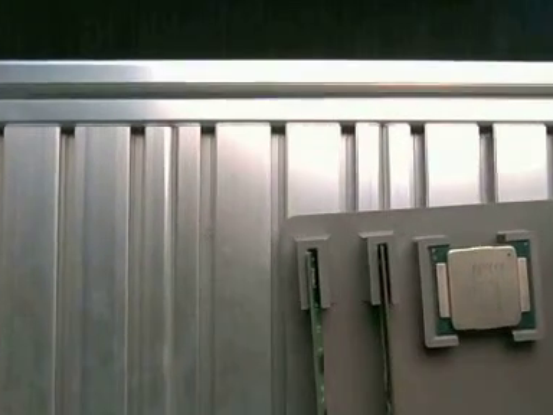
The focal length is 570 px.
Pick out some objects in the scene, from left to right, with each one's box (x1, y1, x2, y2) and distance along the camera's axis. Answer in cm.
gray plastic holder: [295, 236, 333, 311]; 29.3 cm
gray plastic holder: [360, 231, 397, 305]; 29.2 cm
gray plastic holder: [415, 235, 459, 349]; 30.0 cm
computer processor chip: [446, 245, 523, 330]; 30.0 cm
gray plastic holder: [497, 229, 544, 342]; 30.3 cm

